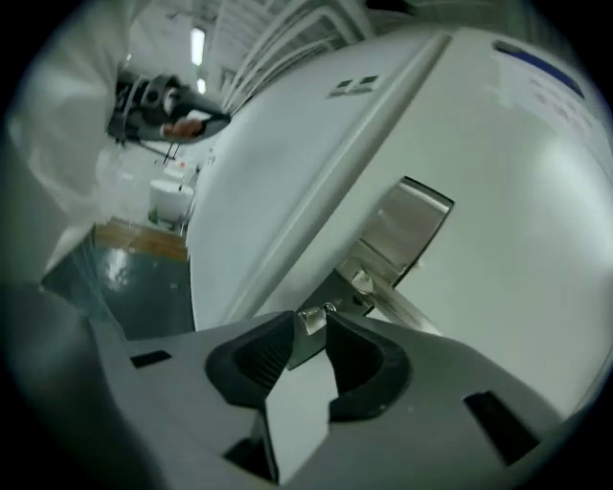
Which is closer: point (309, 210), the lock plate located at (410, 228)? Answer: lock plate located at (410, 228)
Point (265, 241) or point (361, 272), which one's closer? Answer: point (361, 272)
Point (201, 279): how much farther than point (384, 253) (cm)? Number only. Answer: 50.6
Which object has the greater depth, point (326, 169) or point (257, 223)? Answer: point (257, 223)
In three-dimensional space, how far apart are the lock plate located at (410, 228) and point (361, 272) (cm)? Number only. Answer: 7.9
